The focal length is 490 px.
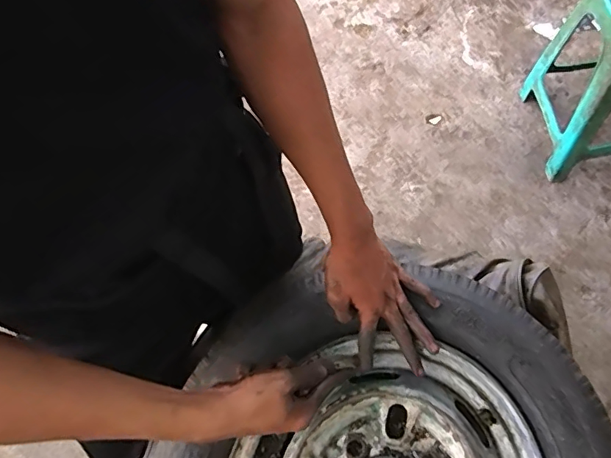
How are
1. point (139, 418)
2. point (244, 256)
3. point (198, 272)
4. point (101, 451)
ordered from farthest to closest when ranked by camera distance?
point (101, 451)
point (244, 256)
point (198, 272)
point (139, 418)

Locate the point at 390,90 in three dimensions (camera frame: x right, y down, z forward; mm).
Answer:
(268, -430, 1469)

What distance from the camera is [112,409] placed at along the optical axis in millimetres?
403

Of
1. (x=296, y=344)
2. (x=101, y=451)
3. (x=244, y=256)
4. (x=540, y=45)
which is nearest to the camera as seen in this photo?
(x=244, y=256)

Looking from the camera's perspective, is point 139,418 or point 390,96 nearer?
point 139,418

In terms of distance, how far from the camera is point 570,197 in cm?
123.6

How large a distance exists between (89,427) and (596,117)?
1.137 metres

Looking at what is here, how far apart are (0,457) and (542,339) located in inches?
49.57

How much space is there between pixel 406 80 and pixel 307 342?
1.131m

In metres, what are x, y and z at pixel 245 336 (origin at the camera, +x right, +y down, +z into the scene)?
(-0.065, 0.124, 0.602)

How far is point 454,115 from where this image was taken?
1396 mm

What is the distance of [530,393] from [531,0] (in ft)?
4.945

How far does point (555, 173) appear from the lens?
124.2 centimetres

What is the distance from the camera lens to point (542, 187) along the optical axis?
1.256 metres

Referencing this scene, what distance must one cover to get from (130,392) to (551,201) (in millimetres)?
1166

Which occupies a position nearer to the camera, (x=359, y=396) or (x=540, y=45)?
(x=359, y=396)

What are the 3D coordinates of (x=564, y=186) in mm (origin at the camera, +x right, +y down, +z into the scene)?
(718, -118, 1250)

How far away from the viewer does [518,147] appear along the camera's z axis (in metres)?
1.307

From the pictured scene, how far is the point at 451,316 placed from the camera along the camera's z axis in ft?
1.779

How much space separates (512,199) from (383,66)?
0.594m

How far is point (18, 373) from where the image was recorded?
0.379 metres

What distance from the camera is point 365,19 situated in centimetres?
159.9

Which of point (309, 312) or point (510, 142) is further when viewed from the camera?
point (510, 142)
